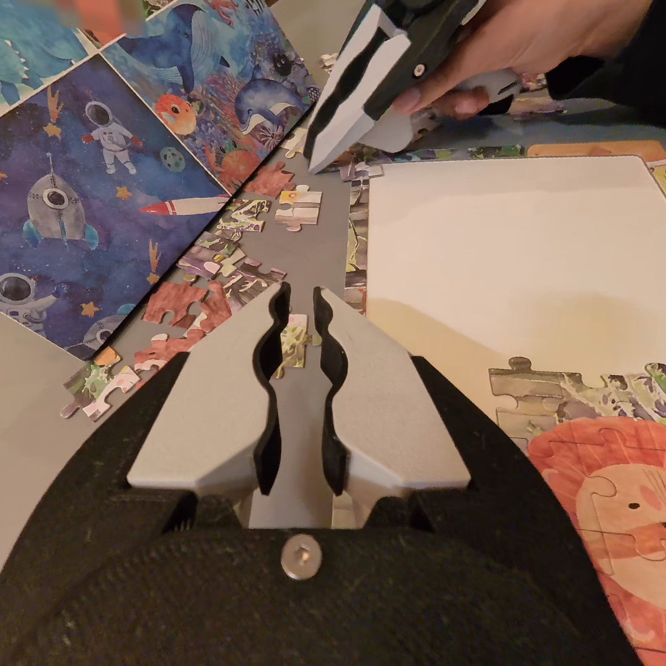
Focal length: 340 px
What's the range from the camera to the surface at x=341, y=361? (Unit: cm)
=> 9.9 cm
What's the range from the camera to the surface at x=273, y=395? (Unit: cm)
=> 8.3 cm
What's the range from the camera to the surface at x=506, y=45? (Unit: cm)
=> 20.5 cm
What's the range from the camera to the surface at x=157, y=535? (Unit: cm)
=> 5.5 cm
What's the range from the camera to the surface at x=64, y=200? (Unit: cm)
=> 18.1 cm
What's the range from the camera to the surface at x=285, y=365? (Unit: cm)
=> 18.9 cm
